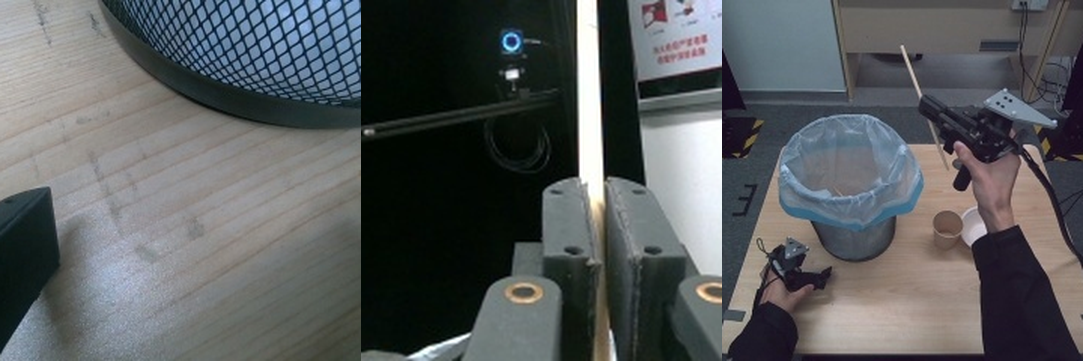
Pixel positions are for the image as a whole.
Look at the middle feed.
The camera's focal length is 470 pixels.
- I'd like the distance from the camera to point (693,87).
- 1.58m from the camera.
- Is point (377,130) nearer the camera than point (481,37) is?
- yes
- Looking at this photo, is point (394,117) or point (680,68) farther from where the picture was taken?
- It's point (680,68).
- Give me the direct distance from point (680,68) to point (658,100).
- roughly 0.15m
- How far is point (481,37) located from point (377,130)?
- 0.44m
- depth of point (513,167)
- 1.59m from the camera.
